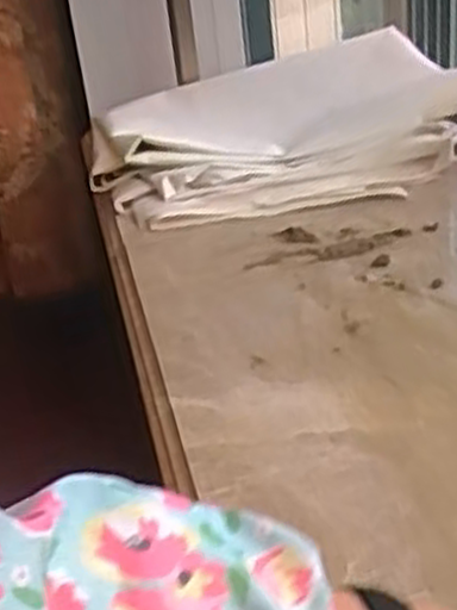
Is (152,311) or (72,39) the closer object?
(152,311)

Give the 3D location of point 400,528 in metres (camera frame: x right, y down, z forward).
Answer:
(0.111, 0.144, 0.596)

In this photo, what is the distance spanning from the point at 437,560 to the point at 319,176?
2.413ft

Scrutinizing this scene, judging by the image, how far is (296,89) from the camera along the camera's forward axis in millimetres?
1424

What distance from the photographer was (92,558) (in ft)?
1.028

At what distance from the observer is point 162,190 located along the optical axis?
4.030 ft

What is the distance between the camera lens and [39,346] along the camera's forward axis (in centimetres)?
178.0

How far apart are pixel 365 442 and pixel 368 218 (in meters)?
0.470

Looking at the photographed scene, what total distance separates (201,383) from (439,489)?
0.248 m

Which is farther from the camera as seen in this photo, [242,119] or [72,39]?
[72,39]

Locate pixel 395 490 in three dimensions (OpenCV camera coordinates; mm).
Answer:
(115, 127, 635)

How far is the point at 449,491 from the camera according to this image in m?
0.621

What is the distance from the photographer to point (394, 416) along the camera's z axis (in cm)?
71.5

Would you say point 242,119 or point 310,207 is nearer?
point 310,207

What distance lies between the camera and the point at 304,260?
102.6 cm

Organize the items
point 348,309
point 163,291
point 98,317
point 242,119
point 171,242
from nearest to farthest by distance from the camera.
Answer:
point 348,309, point 163,291, point 171,242, point 242,119, point 98,317

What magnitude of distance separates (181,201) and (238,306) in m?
0.304

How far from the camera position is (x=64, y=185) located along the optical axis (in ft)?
5.601

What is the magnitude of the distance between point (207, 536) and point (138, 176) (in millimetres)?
966

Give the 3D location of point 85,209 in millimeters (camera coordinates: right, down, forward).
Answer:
(-253, -166, 1716)

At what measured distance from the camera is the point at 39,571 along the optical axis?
28.5cm

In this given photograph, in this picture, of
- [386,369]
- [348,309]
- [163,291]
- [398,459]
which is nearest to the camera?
[398,459]

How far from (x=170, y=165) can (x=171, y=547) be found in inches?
38.18
